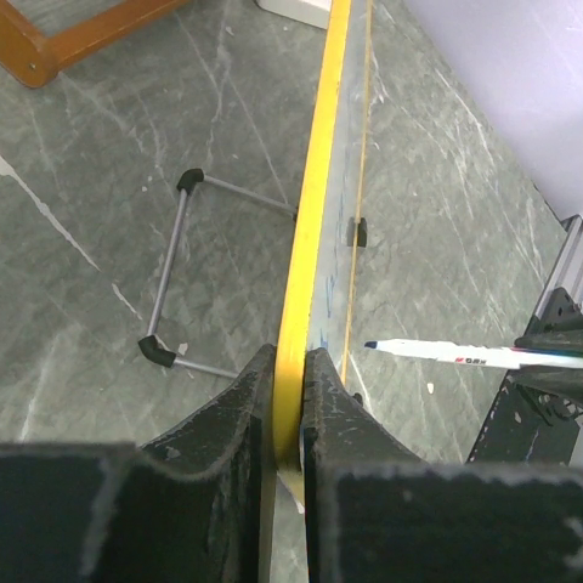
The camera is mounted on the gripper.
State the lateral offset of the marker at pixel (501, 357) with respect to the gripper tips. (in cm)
9.4 right
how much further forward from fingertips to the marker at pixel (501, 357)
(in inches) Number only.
2.1
